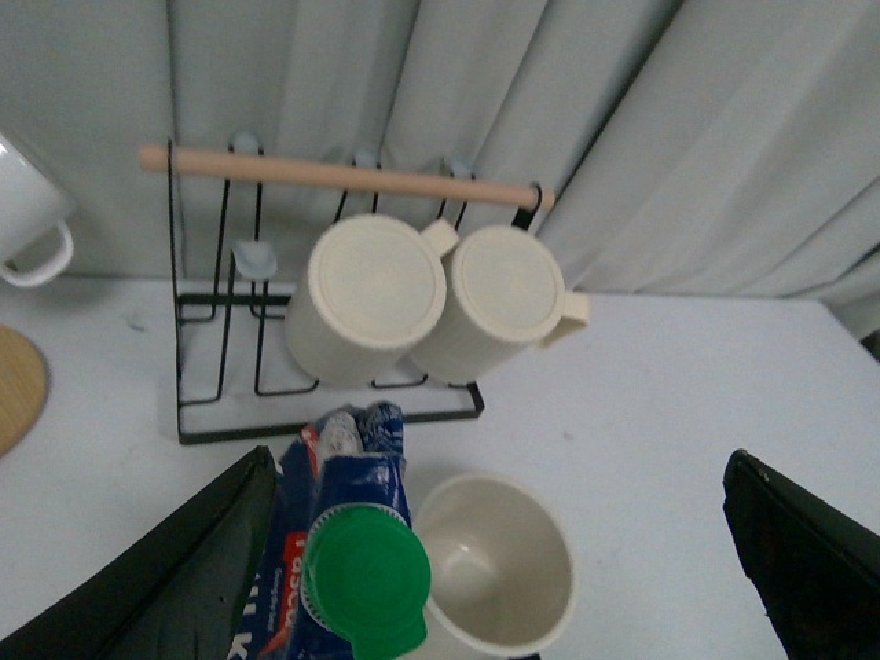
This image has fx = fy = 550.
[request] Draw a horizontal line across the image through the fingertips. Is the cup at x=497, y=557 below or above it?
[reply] The cup at x=497, y=557 appears below the fingertips in the image.
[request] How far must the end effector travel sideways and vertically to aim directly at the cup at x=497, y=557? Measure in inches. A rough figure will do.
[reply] Needs 1 inch to the right and 9 inches down to point at the cup at x=497, y=557.
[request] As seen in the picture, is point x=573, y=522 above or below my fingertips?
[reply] Point x=573, y=522 appears below the fingertips in the picture.
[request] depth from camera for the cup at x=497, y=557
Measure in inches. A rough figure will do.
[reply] 14 inches or so.
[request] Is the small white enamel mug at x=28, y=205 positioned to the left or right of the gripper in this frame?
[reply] For the small white enamel mug at x=28, y=205, it's left.
